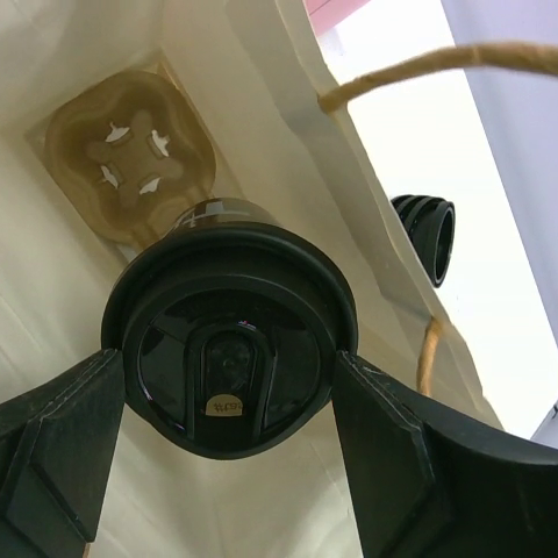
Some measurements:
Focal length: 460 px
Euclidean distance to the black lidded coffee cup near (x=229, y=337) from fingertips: 0.9 cm
